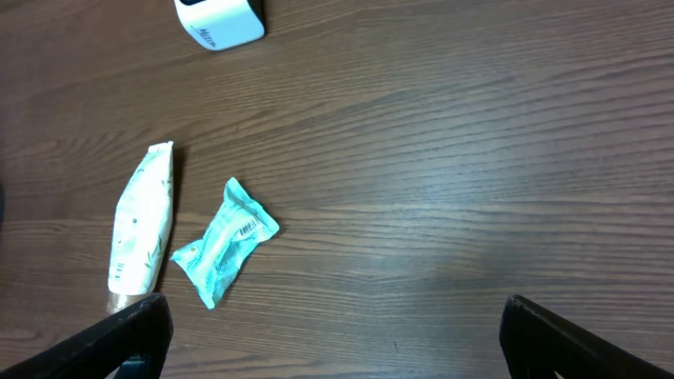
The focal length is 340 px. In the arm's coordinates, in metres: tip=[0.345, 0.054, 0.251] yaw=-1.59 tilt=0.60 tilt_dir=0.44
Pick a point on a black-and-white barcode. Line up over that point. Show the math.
Black-and-white barcode: pixel (254, 224)
Where the gripper would land: (410, 248)
Offset right in the image ~ -0.164 m
Offset up in the image ~ 0.023 m
Image right, in the arm's axes = (cos(yaw), sin(yaw)) = (cos(-1.59), sin(-1.59)) = (-0.019, -1.000)
Image up, in the arm's axes = (-sin(yaw), cos(yaw)) = (1.000, -0.019)
Move = offset right * image right + offset up * image up = -0.164 * (-0.019, -1.000) + 0.023 * (1.000, -0.019) = (0.026, 0.164) m
Target = tip + move = (0.345, 0.054) + (0.026, 0.164) = (0.371, 0.218) m
Distance to move = sqrt(0.026**2 + 0.164**2) = 0.166 m
Lined up before moving (within 0.02 m)? 0.166 >= 0.02, so no
